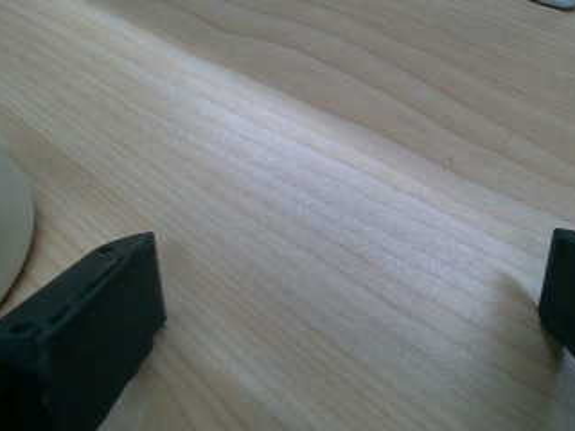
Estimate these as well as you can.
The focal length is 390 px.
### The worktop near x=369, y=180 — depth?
about 11.5 centimetres

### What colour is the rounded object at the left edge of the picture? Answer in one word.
White

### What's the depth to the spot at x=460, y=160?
about 11.5 centimetres

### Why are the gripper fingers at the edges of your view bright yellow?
They aren't yellow; the gripper fingers in view are black.

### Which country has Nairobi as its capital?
Kenya

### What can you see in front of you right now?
A light wood-grain surface with two dark gripper fingers at the sides, part of a pale rounded object at the left edge, and a bit of something in the top right corner.

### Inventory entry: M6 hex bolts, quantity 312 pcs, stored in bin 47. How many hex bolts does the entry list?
312 pcs

